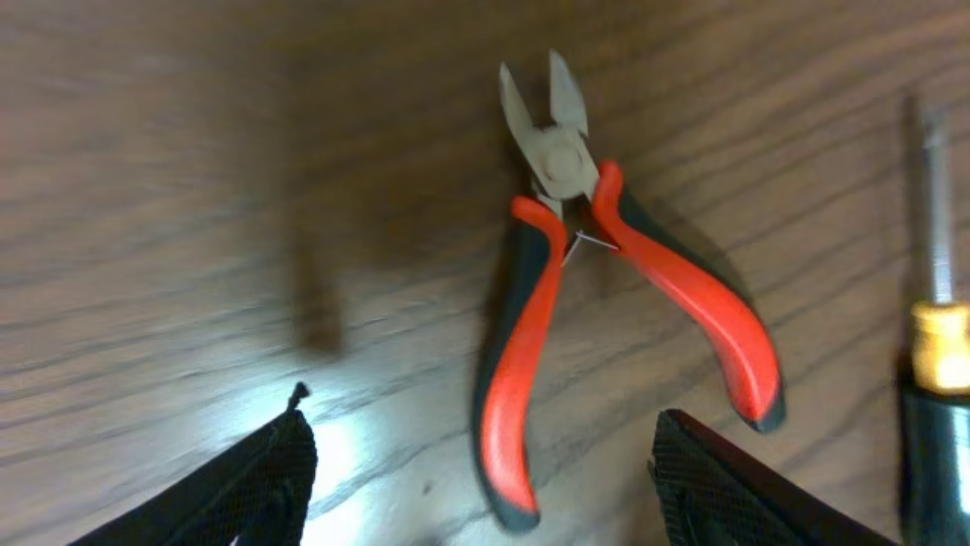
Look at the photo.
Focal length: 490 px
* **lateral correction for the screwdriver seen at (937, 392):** Right: 121 mm
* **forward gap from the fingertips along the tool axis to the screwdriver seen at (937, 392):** 33 mm
